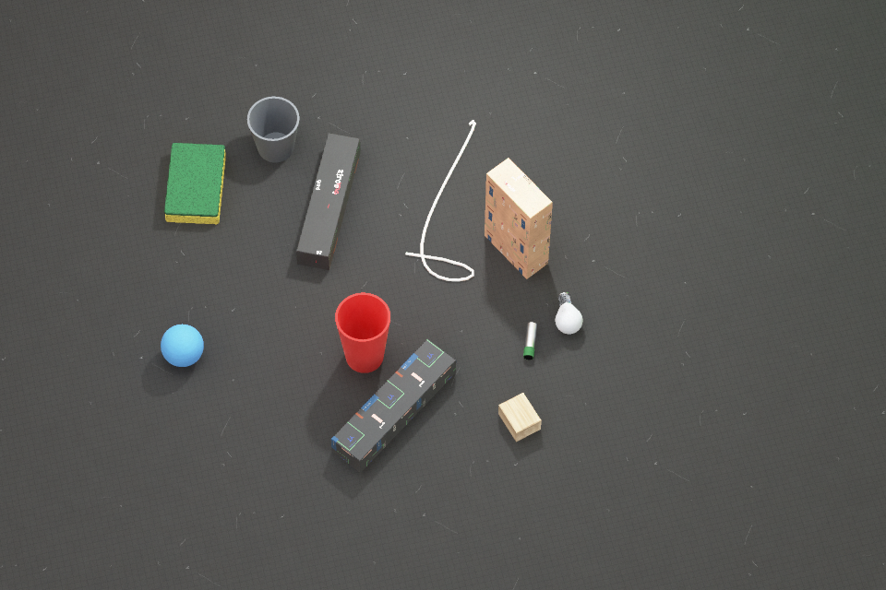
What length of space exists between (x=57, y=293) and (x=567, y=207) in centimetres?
70.2

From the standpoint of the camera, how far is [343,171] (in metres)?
3.98

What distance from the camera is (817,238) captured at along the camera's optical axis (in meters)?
3.98

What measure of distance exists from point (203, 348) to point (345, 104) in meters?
0.44

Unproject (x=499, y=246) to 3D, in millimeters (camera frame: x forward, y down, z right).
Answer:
(3953, -66, 77)

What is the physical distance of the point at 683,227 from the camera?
3984 millimetres

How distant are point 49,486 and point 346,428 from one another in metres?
0.39

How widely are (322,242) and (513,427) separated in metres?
0.37

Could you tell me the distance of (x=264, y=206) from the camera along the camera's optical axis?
399.7 centimetres

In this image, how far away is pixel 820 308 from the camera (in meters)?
3.92

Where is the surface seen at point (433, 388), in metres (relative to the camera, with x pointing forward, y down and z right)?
(3.838, 0.123, -0.013)

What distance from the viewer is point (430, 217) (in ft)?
13.08

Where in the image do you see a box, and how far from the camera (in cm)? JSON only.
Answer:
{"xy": [518, 218], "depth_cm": 383.3}

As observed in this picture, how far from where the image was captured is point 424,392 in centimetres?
382.1

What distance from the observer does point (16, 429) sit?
3.83m
